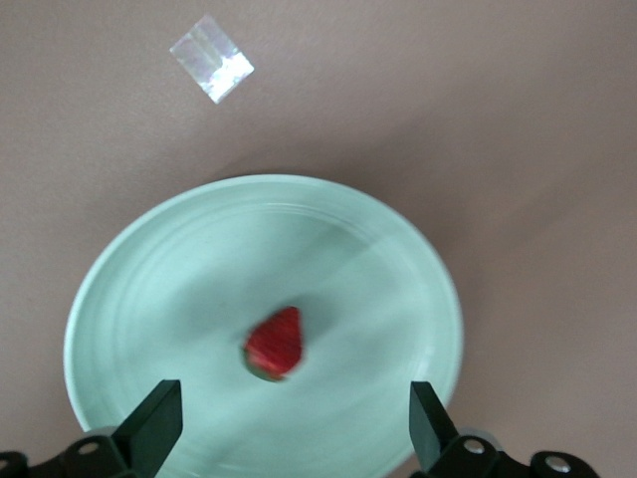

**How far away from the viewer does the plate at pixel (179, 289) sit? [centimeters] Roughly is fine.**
The distance from the camera to the plate at pixel (179, 289) is 20 cm.

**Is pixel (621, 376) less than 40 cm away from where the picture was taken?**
Yes.

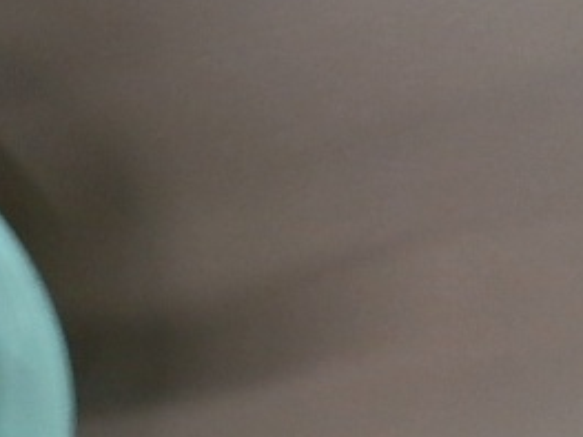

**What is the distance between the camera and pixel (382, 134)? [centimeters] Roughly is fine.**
Along the camera's viewing axis, pixel (382, 134) is 23 cm out.

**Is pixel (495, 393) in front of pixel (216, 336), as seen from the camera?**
No.

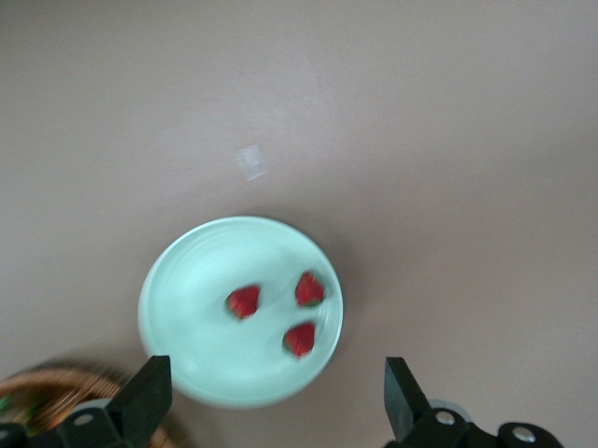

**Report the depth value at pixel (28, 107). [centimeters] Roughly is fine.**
Relative to the camera, pixel (28, 107) sits at a depth of 33 cm.

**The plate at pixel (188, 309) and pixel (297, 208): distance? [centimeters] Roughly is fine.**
The distance from the plate at pixel (188, 309) to pixel (297, 208) is 15 cm.

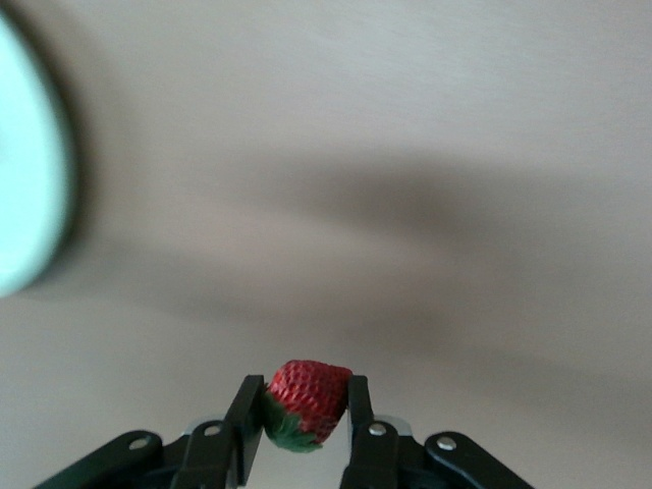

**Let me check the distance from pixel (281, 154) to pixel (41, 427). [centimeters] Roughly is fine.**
A string stretched from pixel (281, 154) to pixel (41, 427) would measure 30 cm.

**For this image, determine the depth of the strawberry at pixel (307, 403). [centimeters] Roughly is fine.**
Seen from the camera, the strawberry at pixel (307, 403) lies at a depth of 14 cm.

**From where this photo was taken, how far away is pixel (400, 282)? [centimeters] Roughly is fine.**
Measured from the camera, pixel (400, 282) is 21 cm away.

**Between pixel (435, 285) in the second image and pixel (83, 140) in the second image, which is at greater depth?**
Measured from the camera, the farther of pixel (435, 285) in the second image and pixel (83, 140) in the second image is pixel (435, 285) in the second image.

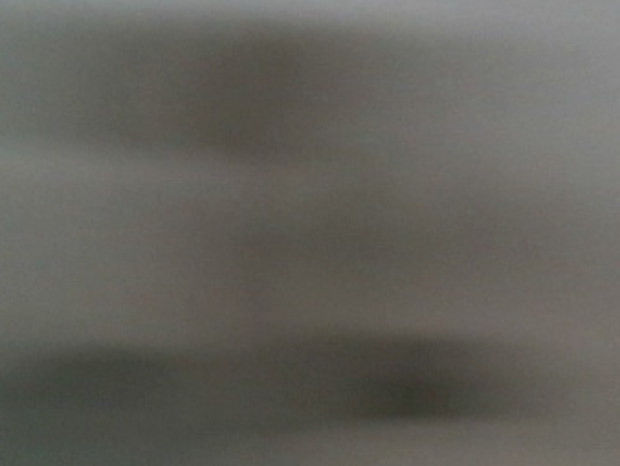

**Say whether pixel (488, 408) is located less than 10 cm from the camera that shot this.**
No.

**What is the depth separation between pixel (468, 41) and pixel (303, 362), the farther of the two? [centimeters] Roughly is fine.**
The range offset of pixel (303, 362) beyond pixel (468, 41) is 3 cm.

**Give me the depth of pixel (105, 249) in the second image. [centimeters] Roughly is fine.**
The distance from the camera to pixel (105, 249) in the second image comes out to 22 cm.

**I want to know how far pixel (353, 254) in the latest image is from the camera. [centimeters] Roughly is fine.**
The camera depth at pixel (353, 254) in the latest image is 20 cm.

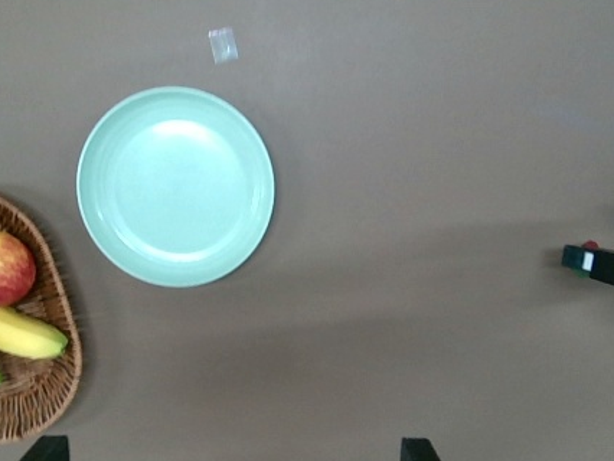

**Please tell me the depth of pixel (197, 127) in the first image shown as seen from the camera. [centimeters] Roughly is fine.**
Measured from the camera, pixel (197, 127) in the first image shown is 18 cm away.

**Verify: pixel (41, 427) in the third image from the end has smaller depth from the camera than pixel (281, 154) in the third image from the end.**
No.

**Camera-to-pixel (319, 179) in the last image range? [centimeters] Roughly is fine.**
The camera is separated from pixel (319, 179) in the last image by 58 cm.

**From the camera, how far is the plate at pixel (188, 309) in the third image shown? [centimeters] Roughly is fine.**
The plate at pixel (188, 309) in the third image shown is at a depth of 37 cm.

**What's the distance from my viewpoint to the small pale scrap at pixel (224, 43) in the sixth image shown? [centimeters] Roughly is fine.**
The small pale scrap at pixel (224, 43) in the sixth image shown has a depth from the camera of 55 cm.

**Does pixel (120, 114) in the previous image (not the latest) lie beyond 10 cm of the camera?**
Yes.

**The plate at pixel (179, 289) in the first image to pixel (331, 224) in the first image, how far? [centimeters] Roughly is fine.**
The estimated distance from pixel (331, 224) in the first image to the plate at pixel (179, 289) in the first image is 8 cm.

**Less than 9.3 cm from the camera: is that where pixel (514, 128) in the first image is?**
No.

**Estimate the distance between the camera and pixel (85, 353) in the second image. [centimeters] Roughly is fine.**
Pixel (85, 353) in the second image lies at roughly 23 cm from the camera.

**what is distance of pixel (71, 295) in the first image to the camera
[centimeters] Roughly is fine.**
Seen from the camera, pixel (71, 295) in the first image lies at a depth of 20 cm.

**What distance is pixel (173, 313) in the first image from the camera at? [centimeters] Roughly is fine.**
The distance from the camera to pixel (173, 313) in the first image is 20 cm.

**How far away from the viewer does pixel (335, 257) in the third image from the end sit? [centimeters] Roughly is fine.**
The distance from the camera to pixel (335, 257) in the third image from the end comes out to 22 cm.

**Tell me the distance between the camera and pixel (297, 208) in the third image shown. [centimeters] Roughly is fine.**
The distance from the camera to pixel (297, 208) in the third image shown is 37 cm.

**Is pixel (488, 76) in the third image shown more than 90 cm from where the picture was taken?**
No.

